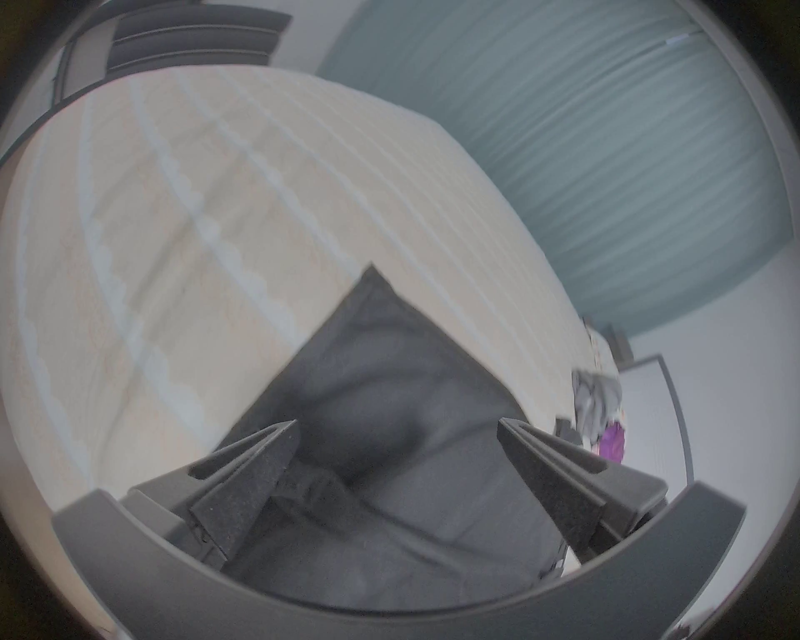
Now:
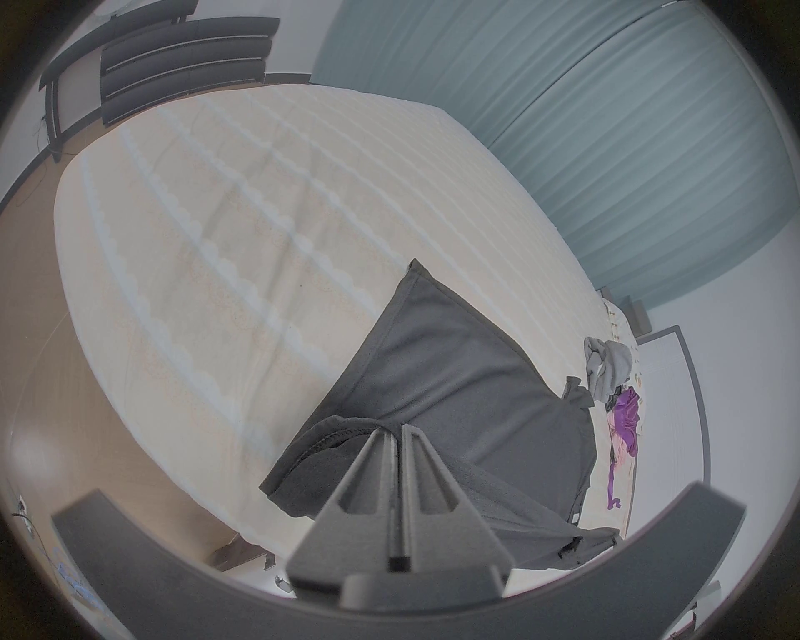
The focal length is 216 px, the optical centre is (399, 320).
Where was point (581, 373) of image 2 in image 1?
[569, 411]
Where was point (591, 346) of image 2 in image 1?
[579, 379]
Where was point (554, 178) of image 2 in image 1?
[543, 202]
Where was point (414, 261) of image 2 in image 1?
[370, 268]
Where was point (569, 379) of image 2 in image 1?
[559, 420]
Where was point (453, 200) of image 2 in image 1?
[435, 203]
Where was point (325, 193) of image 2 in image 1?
[263, 169]
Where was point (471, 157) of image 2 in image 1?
[460, 168]
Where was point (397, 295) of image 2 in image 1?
[335, 314]
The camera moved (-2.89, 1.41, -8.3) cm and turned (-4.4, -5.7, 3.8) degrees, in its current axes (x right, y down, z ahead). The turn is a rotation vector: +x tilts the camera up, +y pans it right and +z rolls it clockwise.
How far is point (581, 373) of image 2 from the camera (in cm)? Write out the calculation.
Same point in image 1: (569, 411)
Lens distortion: too large to triangulate
Depth: about 45.5 cm
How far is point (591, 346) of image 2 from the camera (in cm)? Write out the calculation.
Same point in image 1: (579, 379)
Lens distortion: too large to triangulate
Depth: about 53.4 cm
